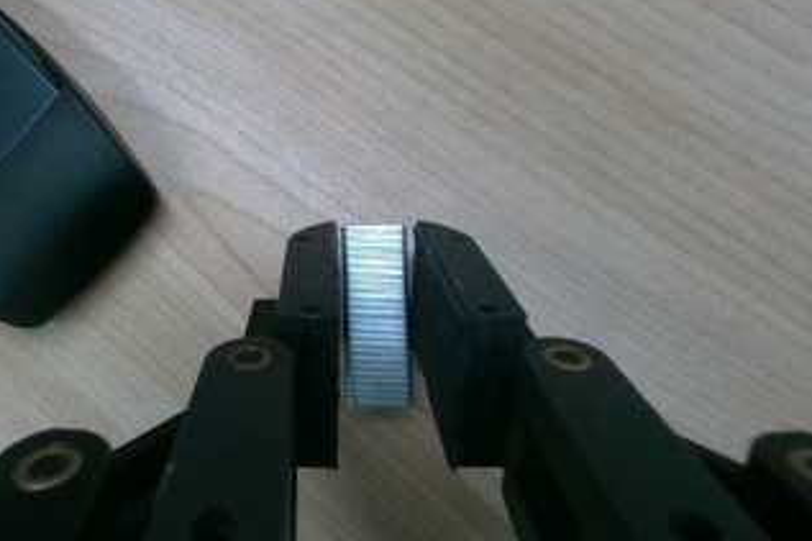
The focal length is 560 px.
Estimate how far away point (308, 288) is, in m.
0.08
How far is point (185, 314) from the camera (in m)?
0.12
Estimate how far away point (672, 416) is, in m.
0.11
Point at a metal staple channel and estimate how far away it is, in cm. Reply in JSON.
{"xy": [377, 303], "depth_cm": 9.5}
